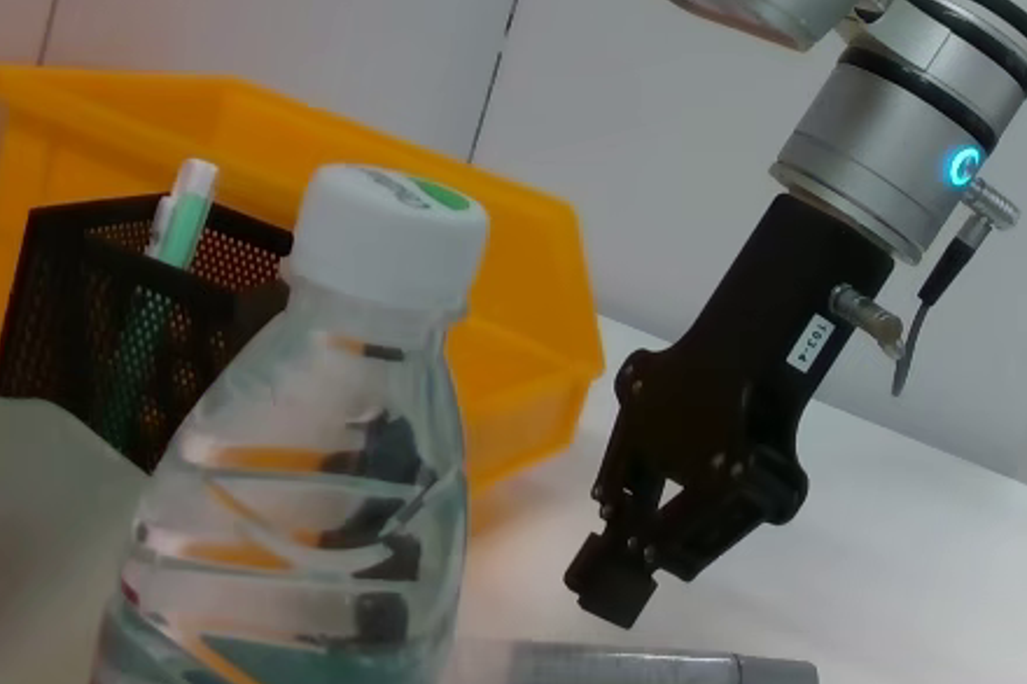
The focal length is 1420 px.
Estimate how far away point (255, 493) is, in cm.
23.2
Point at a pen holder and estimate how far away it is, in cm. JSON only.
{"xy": [117, 337], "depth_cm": 40.2}
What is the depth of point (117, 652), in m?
0.238
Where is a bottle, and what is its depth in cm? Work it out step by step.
Position in the image: (295, 554)
Opposite edges: (181, 427), (462, 472)
Span in the image = sqrt((462 - 181)^2 + (472 - 427)^2) = 285 px
Physical span ≈ 4.8 cm
Depth = focal length * physical span / span in the image = 1420 * 4.8 / 285 = 23.9 cm
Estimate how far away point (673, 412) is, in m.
0.458
